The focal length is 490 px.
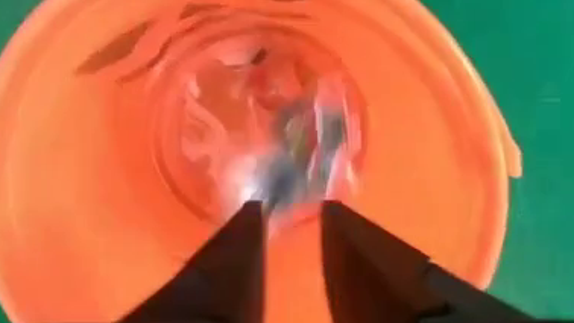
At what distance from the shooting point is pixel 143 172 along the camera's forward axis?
0.214 meters

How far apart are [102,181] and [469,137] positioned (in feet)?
0.435

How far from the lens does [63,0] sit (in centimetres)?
11.8

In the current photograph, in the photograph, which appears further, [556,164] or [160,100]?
[556,164]

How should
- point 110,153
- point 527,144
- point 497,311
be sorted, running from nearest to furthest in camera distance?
point 497,311, point 110,153, point 527,144

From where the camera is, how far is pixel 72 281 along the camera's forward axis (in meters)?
0.161

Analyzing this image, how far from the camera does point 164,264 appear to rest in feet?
0.655

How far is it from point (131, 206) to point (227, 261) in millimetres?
136

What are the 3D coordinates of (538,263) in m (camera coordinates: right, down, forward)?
(0.127, 0.051, 0.261)

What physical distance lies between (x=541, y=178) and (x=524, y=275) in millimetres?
52

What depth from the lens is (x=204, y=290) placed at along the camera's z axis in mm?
66

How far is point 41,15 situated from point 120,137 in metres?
0.086

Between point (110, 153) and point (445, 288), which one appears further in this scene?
point (110, 153)

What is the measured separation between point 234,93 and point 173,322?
16.5 centimetres

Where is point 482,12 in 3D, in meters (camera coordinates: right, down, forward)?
(0.090, -0.069, 0.232)

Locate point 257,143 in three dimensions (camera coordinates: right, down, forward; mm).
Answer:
(-14, -8, 219)

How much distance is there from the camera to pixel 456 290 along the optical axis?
69 millimetres

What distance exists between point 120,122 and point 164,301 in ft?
0.484

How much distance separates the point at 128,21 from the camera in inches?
6.02

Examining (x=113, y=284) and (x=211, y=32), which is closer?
(x=113, y=284)

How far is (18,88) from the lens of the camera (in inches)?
5.15

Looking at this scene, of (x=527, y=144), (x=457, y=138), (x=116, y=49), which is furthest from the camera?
(x=527, y=144)

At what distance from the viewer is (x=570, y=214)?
25.5 cm
